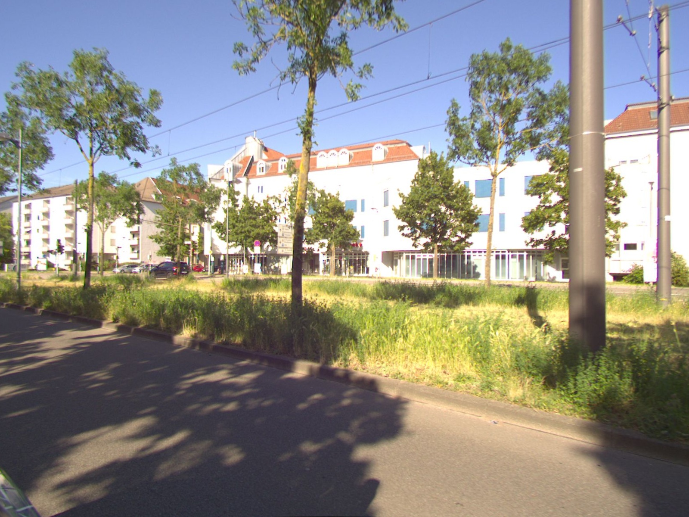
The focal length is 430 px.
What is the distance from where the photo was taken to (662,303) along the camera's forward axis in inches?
456

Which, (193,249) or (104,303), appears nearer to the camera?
(104,303)

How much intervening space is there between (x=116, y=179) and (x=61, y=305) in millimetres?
25195

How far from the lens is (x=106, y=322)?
376 inches

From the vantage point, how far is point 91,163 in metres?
13.0

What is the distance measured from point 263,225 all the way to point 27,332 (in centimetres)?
3716

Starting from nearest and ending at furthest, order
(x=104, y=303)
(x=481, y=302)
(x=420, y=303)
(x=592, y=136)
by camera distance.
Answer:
1. (x=592, y=136)
2. (x=104, y=303)
3. (x=481, y=302)
4. (x=420, y=303)

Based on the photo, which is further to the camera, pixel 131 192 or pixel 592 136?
pixel 131 192

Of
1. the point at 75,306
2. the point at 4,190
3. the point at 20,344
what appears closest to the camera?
the point at 20,344

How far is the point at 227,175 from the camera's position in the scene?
62469 mm

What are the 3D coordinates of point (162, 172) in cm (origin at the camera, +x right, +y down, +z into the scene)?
(-1139, -526, 2661)

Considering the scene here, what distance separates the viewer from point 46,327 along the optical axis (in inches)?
392

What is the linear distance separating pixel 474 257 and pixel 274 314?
38322 mm

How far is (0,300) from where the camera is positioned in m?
15.1

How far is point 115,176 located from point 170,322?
2976cm

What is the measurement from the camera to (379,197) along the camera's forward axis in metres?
50.4

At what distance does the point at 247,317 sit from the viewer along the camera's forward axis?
7900 mm

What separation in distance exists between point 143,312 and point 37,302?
22.3 ft

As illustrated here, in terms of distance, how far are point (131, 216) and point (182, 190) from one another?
28.9 feet

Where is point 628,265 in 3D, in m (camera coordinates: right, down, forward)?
(24.20, 0.55, 37.50)

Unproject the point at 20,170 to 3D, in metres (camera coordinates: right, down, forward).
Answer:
(-12.60, -3.34, 16.29)

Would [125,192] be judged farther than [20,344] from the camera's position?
Yes

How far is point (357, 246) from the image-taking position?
179 feet
